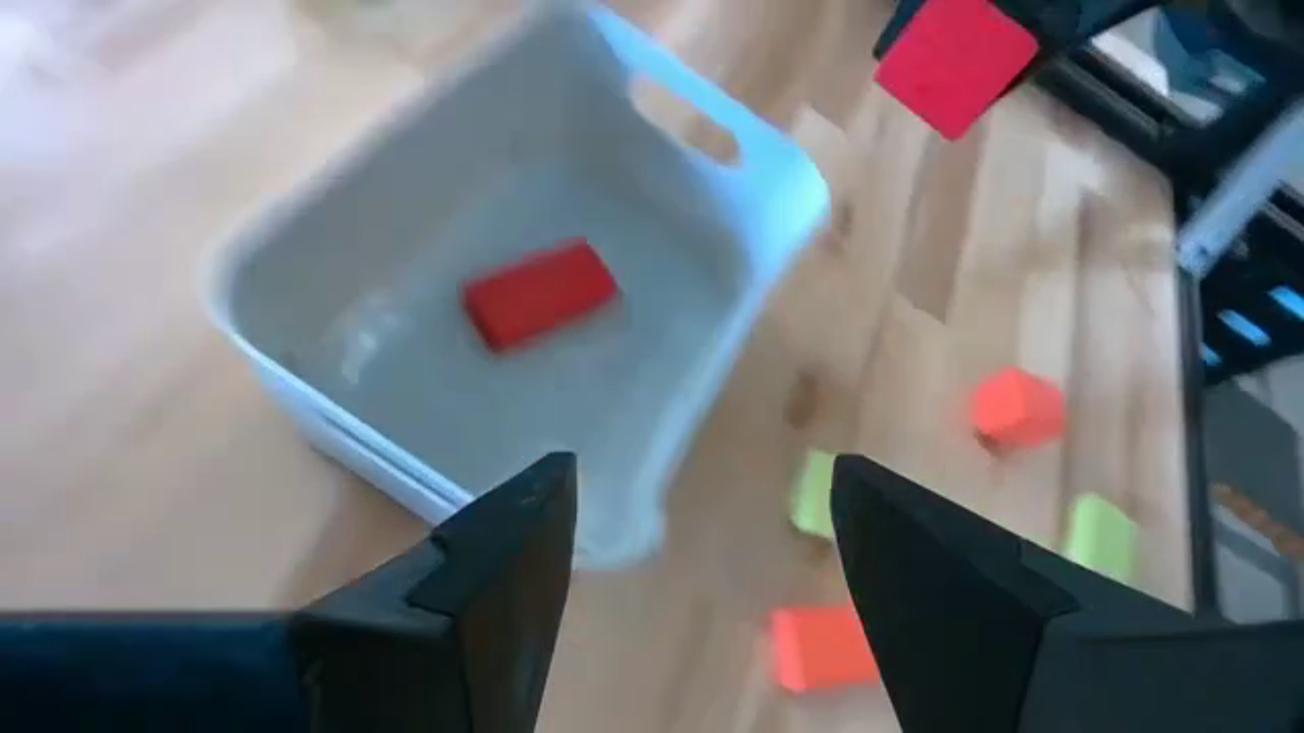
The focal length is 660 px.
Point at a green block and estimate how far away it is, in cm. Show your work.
Pixel: (1103, 528)
Edge pixels: (1071, 522), (1134, 549)
Size in the image = sqrt((1134 - 1071)**2 + (549 - 522)**2) = 69 px
Actual size ~ 3.6 cm
Depth = focal length * actual size / size in the image = 660 * 3.6 / 69 = 34.4 cm
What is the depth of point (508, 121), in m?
0.286
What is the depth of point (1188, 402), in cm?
43.7
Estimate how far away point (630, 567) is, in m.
0.260
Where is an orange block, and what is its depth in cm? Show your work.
Pixel: (818, 634)
Edge pixels: (821, 607), (826, 686)
Size in the image = sqrt((826 - 821)**2 + (686 - 607)**2) = 79 px
Actual size ~ 2.9 cm
Depth = focal length * actual size / size in the image = 660 * 2.9 / 79 = 24.2 cm
